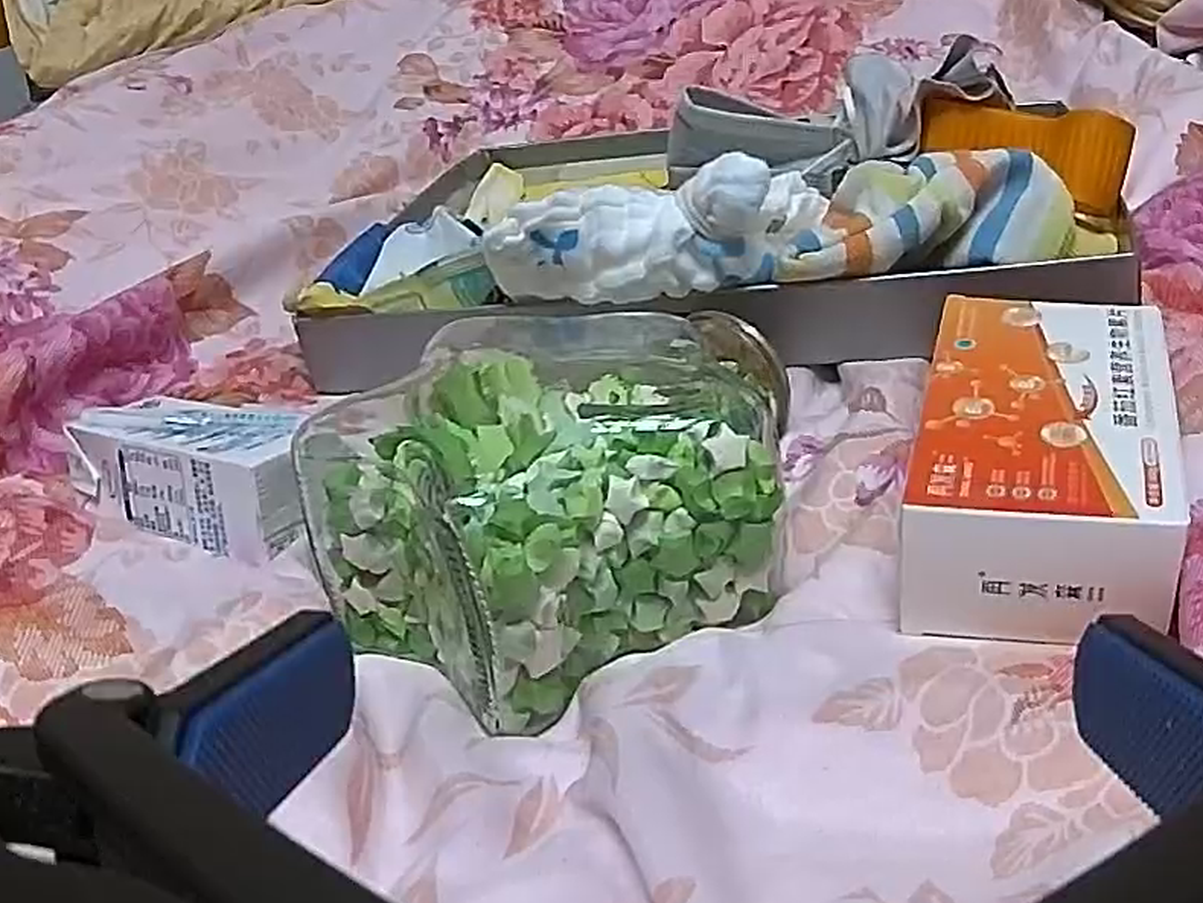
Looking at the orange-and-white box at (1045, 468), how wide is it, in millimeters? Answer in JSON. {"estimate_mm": 74}
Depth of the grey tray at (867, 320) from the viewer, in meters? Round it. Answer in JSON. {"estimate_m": 0.41}
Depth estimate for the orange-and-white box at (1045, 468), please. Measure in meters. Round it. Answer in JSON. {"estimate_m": 0.29}
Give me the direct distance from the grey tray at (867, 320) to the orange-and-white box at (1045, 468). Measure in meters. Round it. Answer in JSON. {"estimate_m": 0.13}
